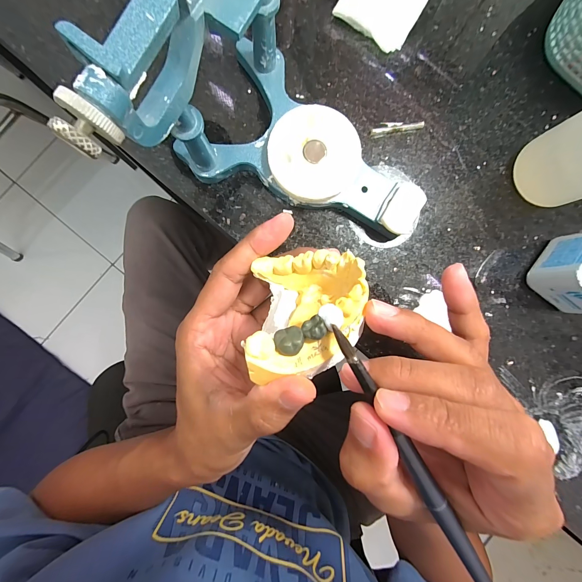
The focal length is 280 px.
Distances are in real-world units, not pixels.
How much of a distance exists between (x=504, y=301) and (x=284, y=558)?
0.895 ft

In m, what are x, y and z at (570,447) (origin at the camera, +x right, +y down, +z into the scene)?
(0.194, 0.108, 0.193)

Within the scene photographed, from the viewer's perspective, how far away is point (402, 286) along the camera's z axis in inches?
7.36

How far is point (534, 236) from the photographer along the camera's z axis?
191 mm

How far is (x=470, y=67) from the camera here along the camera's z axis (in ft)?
0.62

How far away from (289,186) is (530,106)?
17.8cm

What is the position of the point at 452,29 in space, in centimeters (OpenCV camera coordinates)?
(10.9, -17.6, 18.8)

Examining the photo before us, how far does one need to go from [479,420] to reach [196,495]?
11.47 inches

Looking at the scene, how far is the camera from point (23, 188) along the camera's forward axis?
0.92m

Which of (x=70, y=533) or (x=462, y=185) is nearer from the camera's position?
(x=462, y=185)

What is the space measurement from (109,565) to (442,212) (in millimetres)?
334

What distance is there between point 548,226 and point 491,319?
0.08 metres

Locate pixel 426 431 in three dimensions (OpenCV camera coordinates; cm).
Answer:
(4.6, 4.7, 9.4)

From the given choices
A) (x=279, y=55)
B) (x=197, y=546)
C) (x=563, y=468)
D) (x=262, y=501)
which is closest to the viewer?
(x=279, y=55)

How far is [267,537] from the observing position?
0.25 metres

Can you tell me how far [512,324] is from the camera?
0.625 ft

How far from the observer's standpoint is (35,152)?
92.2 cm

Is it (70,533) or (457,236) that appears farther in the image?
(70,533)

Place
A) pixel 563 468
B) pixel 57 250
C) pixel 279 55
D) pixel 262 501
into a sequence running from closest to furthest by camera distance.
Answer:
pixel 279 55
pixel 563 468
pixel 262 501
pixel 57 250

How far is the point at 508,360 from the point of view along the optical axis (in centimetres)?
19.1

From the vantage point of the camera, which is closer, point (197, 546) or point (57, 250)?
point (197, 546)

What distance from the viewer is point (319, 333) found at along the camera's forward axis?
10.8 cm

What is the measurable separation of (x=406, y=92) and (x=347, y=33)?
0.06 meters
